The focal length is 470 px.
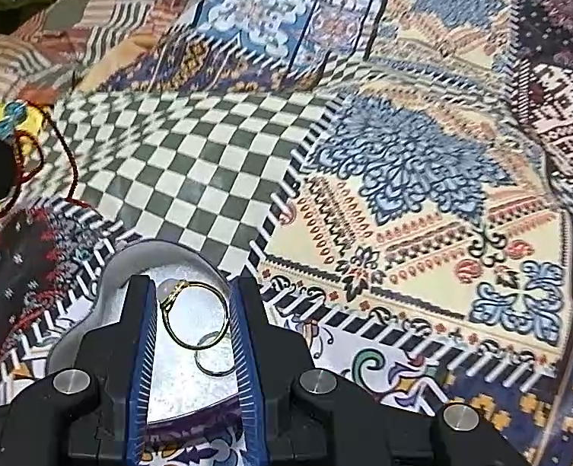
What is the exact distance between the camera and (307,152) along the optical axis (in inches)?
10.90

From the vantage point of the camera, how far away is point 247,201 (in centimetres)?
27.4

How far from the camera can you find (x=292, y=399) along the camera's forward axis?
80 millimetres

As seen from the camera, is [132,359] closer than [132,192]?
Yes

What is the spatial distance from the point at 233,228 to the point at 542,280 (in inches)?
6.94

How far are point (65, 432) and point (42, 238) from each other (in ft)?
0.790

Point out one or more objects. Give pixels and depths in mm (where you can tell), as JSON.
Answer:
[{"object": "silver heart-shaped tray", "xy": [170, 382], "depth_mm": 199}, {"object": "patchwork quilt", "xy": [467, 146], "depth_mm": 300}, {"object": "gold hoop earring", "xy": [197, 321]}]

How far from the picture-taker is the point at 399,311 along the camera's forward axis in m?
0.223

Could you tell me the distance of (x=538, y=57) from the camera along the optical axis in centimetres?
47.6

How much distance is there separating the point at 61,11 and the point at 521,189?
1087mm

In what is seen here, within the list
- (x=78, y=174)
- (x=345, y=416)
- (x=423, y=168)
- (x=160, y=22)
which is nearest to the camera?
(x=345, y=416)

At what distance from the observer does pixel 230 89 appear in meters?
0.474

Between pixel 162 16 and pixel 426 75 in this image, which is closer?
pixel 426 75

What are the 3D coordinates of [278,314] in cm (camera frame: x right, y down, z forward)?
(-0.3, 4.2, 24.6)

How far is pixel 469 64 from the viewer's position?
49.2 cm

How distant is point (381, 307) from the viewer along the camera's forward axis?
0.226 meters

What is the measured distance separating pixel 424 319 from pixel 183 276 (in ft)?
0.396

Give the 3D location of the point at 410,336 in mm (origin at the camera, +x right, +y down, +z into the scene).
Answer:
(61, 50, 217)
